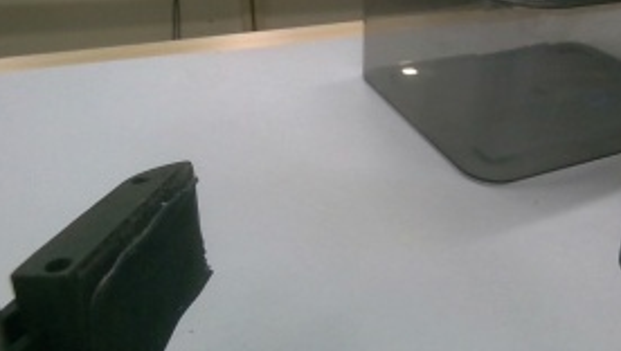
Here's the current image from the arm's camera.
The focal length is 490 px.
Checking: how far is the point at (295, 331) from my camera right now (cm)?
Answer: 18.1 cm
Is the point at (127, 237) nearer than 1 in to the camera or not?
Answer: no
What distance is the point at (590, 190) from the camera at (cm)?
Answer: 24.2 cm
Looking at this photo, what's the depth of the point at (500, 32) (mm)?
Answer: 208 mm
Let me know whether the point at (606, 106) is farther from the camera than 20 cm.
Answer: yes
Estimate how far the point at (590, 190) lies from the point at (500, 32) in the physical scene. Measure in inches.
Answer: 4.0 in
